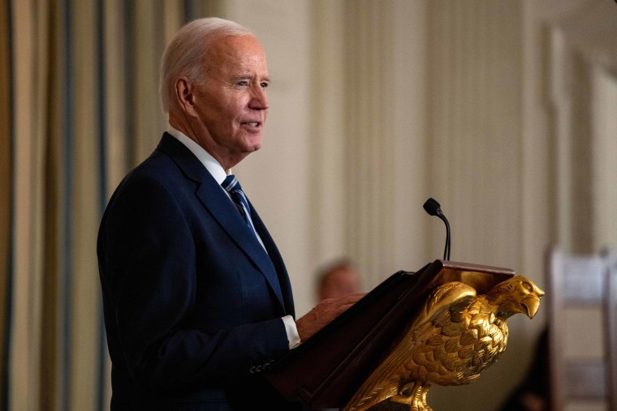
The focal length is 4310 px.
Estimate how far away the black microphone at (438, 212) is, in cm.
671.7
